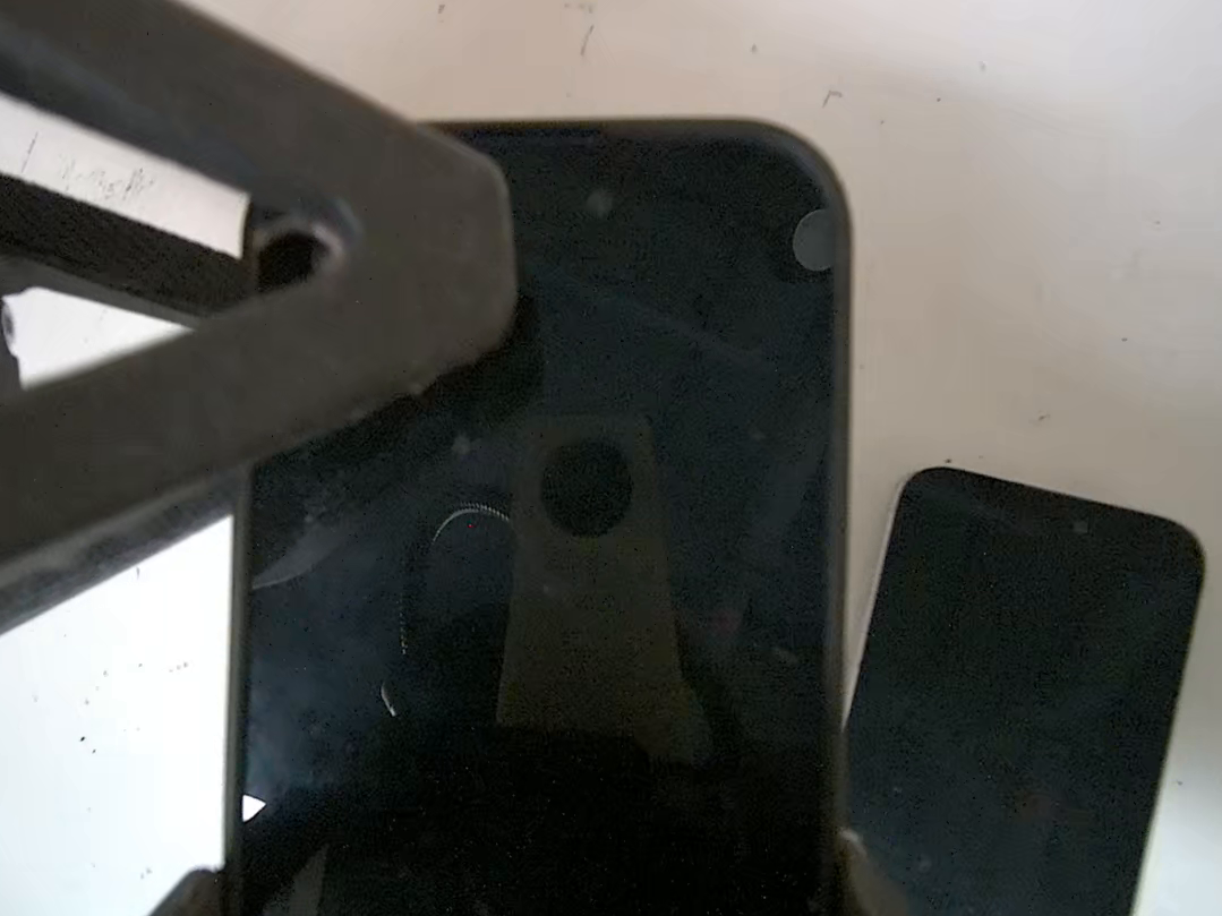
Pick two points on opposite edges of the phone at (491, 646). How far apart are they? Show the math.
Actual span ~ 7.4 cm
Edge pixels: (237, 639), (840, 656)
Span in the image = sqrt((840 - 237)**2 + (656 - 639)**2) = 603 px
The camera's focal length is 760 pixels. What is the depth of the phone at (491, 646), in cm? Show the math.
Distance from the camera = focal length * actual span / span in the image = 760 * 7.4 / 603 = 9.3 cm
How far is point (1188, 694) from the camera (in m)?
0.190
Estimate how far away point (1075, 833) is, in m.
0.185
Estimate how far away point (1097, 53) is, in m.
0.217
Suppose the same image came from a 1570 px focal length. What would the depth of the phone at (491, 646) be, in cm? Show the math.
Distance from the camera = focal length * actual span / span in the image = 1570 * 7.4 / 603 = 19.3 cm
